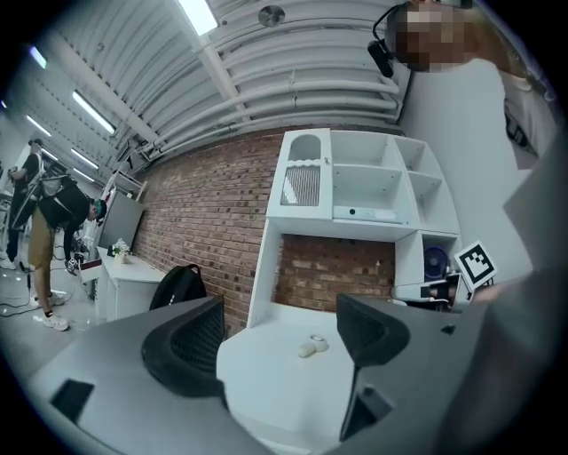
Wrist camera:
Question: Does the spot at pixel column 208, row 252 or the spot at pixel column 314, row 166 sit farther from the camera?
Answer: spot at pixel column 208, row 252

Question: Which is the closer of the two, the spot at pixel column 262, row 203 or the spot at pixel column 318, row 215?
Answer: spot at pixel column 318, row 215

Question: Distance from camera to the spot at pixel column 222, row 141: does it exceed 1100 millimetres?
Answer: Yes.

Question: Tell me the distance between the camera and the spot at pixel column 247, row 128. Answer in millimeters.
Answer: 1466

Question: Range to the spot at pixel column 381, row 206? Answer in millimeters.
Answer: 760

